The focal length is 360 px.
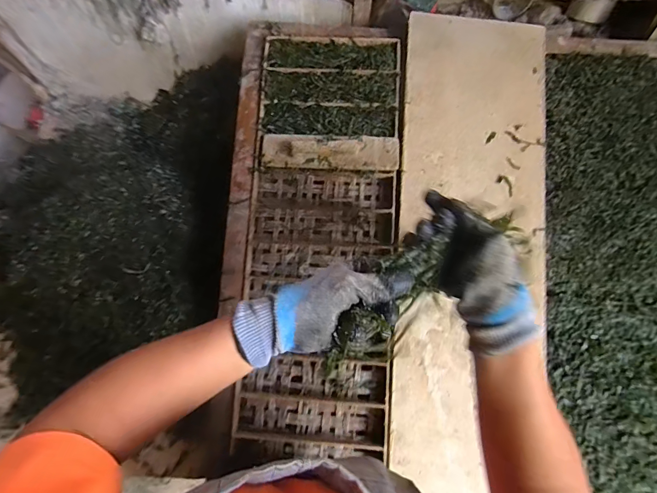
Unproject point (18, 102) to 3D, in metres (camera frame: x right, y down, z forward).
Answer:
(-1.119, -0.519, 1.315)

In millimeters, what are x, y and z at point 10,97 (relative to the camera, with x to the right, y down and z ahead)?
(-1125, -527, 1290)

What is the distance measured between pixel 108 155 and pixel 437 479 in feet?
2.688

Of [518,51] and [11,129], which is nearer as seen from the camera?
[518,51]

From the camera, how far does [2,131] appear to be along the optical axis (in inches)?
51.55

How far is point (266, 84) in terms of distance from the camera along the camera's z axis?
0.622 meters

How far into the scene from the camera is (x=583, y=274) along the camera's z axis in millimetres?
575

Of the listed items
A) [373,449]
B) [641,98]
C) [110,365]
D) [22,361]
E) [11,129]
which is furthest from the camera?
[11,129]

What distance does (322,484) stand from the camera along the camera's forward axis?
0.910 feet

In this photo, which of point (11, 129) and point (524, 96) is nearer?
point (524, 96)

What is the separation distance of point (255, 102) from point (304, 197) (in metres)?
0.184

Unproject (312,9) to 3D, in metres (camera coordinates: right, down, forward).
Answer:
(-0.030, -0.441, 0.678)

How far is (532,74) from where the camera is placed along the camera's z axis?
0.611 metres

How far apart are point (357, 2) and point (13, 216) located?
75.3 cm

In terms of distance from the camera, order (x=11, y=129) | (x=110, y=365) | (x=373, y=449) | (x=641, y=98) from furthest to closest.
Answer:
(x=11, y=129) > (x=641, y=98) > (x=373, y=449) > (x=110, y=365)

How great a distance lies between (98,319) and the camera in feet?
1.986

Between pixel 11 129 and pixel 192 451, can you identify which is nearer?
pixel 192 451

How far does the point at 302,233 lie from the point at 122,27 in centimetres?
56.7

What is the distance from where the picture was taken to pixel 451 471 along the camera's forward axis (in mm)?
534

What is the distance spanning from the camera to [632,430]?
0.548m

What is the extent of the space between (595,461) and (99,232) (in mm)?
859

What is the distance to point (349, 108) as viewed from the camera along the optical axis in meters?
0.610

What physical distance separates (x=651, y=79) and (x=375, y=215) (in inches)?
20.03
